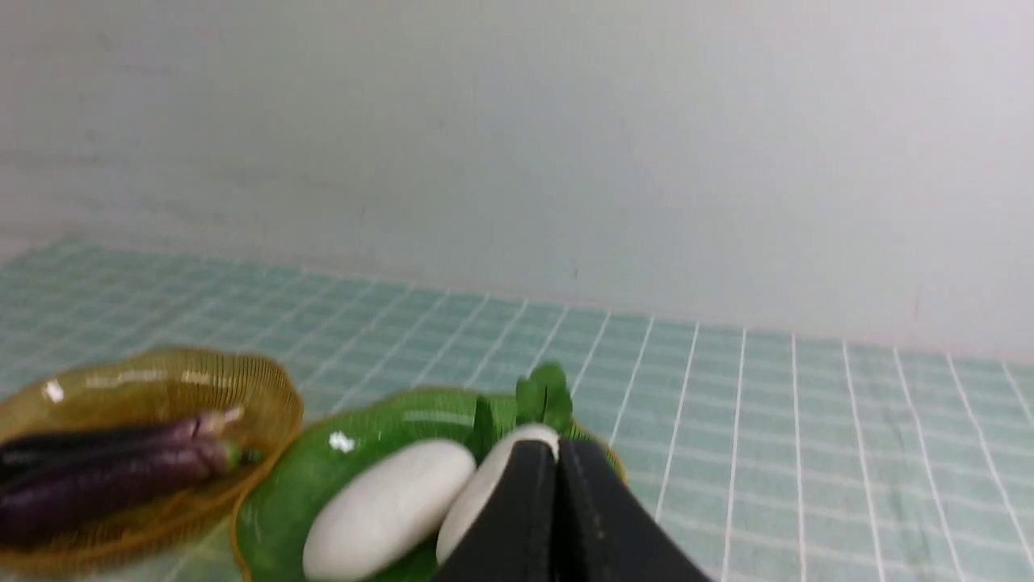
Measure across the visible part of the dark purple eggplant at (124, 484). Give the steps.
Real size: about 4.2 cm
Edge pixels: (111, 448), (132, 505)
Size in pixels = sqrt((132 - 111)^2 + (505 - 448)^2) = 61 px
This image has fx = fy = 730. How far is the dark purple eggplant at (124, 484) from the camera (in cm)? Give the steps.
Distance from the camera = focal length * real size / size in pixels = 730 * 4.2 / 61 = 50.3 cm
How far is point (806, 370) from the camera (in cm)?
69.4
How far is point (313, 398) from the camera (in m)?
0.649
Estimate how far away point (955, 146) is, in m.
0.636
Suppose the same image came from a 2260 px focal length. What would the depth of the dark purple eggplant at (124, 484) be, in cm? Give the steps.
Distance from the camera = focal length * real size / size in pixels = 2260 * 4.2 / 61 = 155.6 cm
